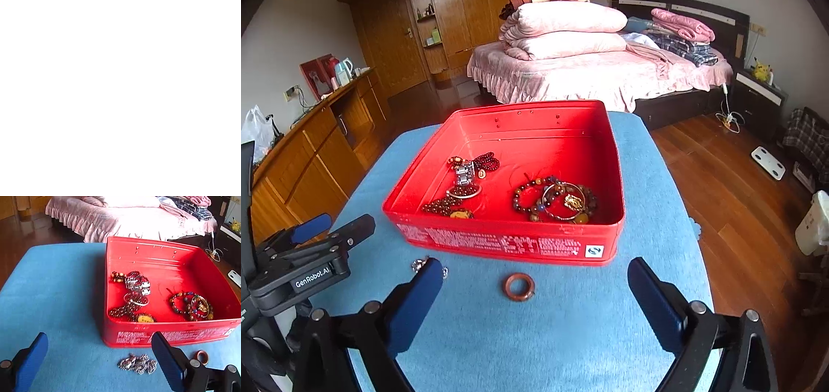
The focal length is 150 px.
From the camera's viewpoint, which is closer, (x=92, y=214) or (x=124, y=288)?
(x=124, y=288)

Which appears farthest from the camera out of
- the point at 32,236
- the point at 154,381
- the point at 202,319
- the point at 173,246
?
the point at 32,236

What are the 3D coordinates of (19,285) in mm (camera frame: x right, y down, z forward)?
(-217, -19, 264)

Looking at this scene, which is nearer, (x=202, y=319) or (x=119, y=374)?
(x=119, y=374)

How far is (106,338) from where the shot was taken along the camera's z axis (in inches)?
7.44

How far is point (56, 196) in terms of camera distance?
5.080 feet

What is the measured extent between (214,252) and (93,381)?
215.6cm

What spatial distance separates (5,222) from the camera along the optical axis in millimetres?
2226

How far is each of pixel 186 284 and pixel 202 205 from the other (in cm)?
157.8

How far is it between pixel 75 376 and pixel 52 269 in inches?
9.65

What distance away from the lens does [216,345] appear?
22.0 centimetres

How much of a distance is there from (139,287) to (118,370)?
136 millimetres

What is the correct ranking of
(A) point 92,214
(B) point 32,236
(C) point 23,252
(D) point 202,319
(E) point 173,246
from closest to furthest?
(D) point 202,319 → (E) point 173,246 → (A) point 92,214 → (C) point 23,252 → (B) point 32,236

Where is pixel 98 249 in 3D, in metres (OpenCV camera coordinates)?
(-0.059, -0.124, 0.392)

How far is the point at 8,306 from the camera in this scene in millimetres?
222

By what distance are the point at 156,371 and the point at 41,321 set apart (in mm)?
197

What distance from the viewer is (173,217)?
1.121 meters

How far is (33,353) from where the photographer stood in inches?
2.98

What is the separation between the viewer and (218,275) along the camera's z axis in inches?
10.78

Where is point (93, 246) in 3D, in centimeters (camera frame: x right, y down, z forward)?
(-7.6, -13.8, 40.4)

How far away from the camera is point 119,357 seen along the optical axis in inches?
7.66

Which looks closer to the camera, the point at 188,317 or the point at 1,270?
the point at 188,317

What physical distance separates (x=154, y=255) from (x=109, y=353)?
0.261m
